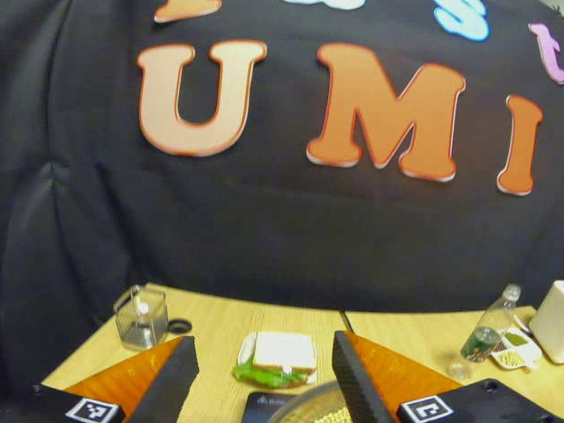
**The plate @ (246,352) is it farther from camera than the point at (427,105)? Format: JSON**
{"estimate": false}

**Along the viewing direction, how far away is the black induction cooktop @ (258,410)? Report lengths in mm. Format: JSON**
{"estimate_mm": 311}

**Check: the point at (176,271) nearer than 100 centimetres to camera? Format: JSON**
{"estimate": true}

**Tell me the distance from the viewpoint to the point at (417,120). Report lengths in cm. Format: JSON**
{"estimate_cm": 60.7}

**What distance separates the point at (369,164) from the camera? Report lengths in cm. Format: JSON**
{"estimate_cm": 64.0}

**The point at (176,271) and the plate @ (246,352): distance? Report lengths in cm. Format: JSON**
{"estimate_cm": 36.8}

